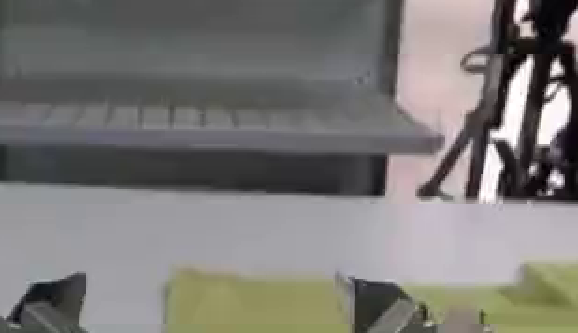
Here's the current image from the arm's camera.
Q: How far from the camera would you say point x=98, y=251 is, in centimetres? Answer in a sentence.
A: The distance from the camera to point x=98, y=251 is 50.6 centimetres.
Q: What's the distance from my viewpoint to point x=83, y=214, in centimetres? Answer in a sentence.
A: The z-distance from the camera to point x=83, y=214 is 57.2 centimetres.
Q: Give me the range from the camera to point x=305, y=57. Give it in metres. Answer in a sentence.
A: In camera coordinates, point x=305, y=57 has a depth of 1.426 metres.
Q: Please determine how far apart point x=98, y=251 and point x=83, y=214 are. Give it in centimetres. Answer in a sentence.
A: The distance from point x=98, y=251 to point x=83, y=214 is 8.0 centimetres.
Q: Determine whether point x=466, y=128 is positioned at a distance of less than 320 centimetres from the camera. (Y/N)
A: Y.
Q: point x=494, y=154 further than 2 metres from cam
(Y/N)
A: N.
